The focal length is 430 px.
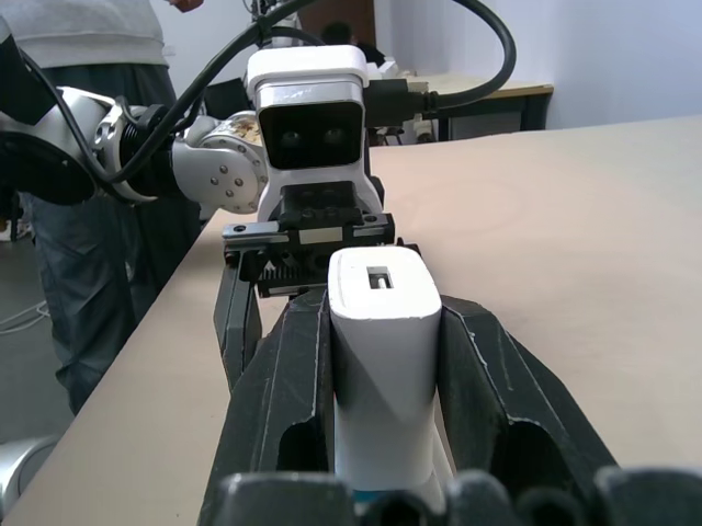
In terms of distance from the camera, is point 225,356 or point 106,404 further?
point 106,404

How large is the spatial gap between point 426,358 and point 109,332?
0.895 meters

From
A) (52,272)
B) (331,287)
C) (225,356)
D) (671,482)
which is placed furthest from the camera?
(52,272)

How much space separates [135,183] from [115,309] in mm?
632

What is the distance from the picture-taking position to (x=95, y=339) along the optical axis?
828 mm

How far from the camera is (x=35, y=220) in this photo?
0.763 metres

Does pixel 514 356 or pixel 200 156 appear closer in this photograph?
pixel 514 356

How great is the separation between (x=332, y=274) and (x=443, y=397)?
0.033 metres

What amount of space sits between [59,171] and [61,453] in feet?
0.616

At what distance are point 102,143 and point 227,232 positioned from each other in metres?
0.160

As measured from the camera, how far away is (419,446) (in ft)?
0.309

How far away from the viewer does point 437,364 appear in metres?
0.088

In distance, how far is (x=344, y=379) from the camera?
0.283ft

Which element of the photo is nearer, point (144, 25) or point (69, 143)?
point (69, 143)

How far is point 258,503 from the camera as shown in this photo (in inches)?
1.87

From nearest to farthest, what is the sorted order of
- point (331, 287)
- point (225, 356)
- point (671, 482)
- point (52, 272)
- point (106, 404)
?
point (671, 482)
point (331, 287)
point (225, 356)
point (106, 404)
point (52, 272)

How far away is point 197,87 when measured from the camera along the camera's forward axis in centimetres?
19.1

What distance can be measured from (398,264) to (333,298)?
1.9 centimetres

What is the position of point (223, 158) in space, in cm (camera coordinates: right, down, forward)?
(-7.7, -6.6, 27.2)

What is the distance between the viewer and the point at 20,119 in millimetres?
266

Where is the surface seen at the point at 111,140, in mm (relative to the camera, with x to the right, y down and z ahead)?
(-150, -78, 275)

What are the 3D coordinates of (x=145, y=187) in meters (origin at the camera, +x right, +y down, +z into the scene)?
(-0.138, -0.052, 0.296)

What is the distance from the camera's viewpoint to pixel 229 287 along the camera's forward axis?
16.9 cm
